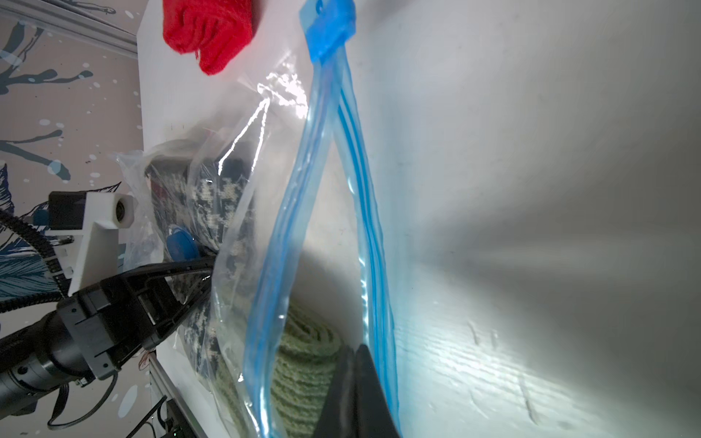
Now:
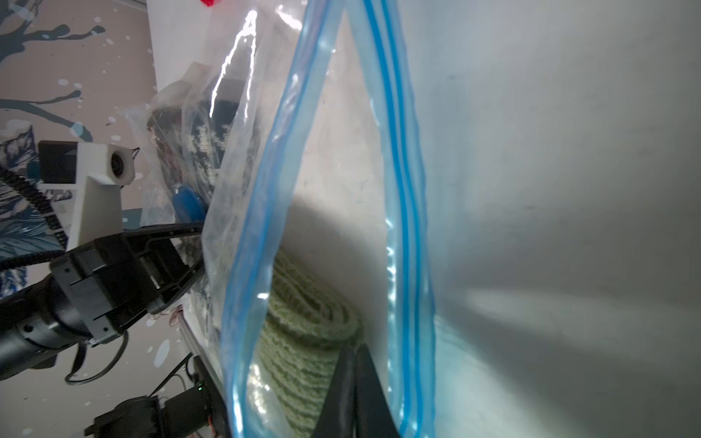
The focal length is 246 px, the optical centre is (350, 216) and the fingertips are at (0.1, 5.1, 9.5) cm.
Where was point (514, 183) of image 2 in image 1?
[440, 236]
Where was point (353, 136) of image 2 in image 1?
[336, 195]
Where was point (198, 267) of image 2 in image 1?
[192, 302]
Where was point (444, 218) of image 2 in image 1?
[399, 258]
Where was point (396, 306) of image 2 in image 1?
[368, 326]
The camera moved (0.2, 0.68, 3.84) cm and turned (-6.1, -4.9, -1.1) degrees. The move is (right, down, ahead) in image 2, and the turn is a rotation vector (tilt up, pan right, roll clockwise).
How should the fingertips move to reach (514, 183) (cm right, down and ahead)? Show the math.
Same point in image 1: (440, 236)
Lens distortion: small
Without the rotation = (440, 236) rotated by (6.1, 4.9, 1.1) degrees = (464, 212)
Disparity in x = 464 - 514 = -50 px
Pixels from centre = 464 - 350 = 114 px
Depth = (focal length × move right - pixels from centre × move ahead) / disparity = (246 × 0.2 - 114 × 3.84) / (-50) = (49.2 - 437.76) / (-50) = -388.56 / (-50) = 7.8 cm
Right of the camera = (x - centre x) × depth / focal length = (514 - 350) × 7.8 / 246 = 5.2 cm
Down from the camera = (y - centre y) × depth / focal length = (183 - 216) × 7.8 / 246 = -1.0 cm
From the fingertips = (right, down, depth) - fingertips = (5.2, -1.0, 7.8) - (0.1, 5.1, 9.5) = (5.1, -6.1, -1.7) cm
Between the fingers? no
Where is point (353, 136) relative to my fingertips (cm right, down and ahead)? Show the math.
Same point in image 1: (336, 195)
Lens distortion: small, but non-square pixels can throw off triangulation
Depth by eye ≈ 11.6 cm
Right of the camera ≈ 0.2 cm
Down from the camera ≈ -3.5 cm
From the fingertips = (right, down, depth) - fingertips = (0.2, -3.5, 11.6) - (0.1, 5.1, 9.5) = (0.1, -8.6, 2.1) cm
Between the fingers? no
